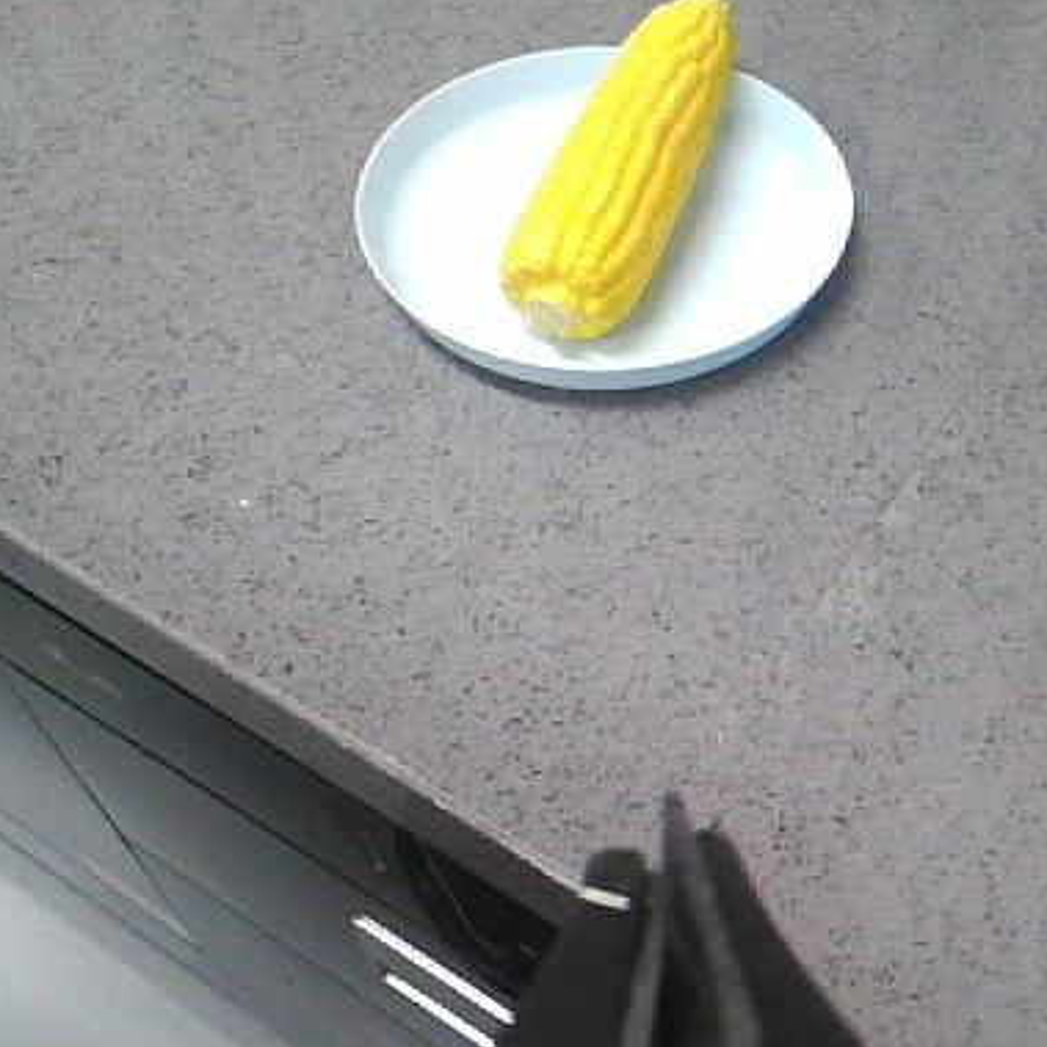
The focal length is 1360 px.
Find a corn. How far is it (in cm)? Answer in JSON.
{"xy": [620, 158], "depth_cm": 47.3}
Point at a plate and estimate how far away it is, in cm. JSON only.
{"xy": [769, 225], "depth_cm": 51.8}
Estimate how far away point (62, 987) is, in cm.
122.6
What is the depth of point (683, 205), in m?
0.527
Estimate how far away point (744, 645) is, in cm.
41.2
